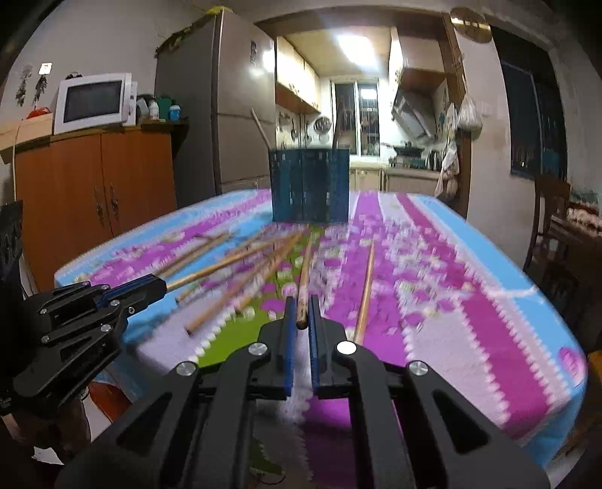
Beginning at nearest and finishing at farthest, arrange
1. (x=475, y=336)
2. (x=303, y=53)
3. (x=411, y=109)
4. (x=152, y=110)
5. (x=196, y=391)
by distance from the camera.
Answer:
(x=196, y=391) < (x=475, y=336) < (x=152, y=110) < (x=411, y=109) < (x=303, y=53)

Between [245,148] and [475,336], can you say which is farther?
[245,148]

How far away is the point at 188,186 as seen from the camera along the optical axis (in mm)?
1104

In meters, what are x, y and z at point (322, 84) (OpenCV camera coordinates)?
(0.328, -2.667, 3.058)

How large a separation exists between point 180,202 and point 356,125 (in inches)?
124.74

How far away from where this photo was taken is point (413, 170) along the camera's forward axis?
1.550 meters

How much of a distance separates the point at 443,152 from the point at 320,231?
188.9cm

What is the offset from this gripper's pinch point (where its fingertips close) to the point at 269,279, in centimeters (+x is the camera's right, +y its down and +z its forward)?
(-3.5, -0.5, 10.8)

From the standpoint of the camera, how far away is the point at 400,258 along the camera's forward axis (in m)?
0.270

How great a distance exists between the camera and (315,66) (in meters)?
2.576

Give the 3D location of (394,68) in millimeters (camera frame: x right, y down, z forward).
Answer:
(952, -1850, 1685)

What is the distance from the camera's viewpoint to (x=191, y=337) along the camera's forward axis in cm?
15.5

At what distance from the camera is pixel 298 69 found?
7.129 feet

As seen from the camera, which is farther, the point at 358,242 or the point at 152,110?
the point at 152,110

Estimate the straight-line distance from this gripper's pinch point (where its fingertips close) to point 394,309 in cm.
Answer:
9.4

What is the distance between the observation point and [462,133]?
1104 millimetres

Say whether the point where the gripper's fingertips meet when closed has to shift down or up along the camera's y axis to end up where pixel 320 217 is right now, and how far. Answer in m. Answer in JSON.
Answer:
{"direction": "up", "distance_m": 0.091}

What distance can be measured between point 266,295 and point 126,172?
0.963 meters

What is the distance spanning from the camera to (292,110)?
297.3cm

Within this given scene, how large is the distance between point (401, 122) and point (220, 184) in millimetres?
3003

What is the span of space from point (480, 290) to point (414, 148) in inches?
90.29

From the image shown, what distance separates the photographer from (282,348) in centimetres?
8.2

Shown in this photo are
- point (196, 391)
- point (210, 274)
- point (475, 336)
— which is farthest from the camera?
point (210, 274)

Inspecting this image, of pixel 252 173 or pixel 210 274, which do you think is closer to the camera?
pixel 210 274

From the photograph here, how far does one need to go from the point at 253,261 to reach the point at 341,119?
378.2cm

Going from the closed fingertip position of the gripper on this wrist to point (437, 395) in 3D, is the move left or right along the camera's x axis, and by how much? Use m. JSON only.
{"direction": "right", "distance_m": 0.043}

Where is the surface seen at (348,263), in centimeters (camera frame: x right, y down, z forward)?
(5.4, 1.7, 26.4)
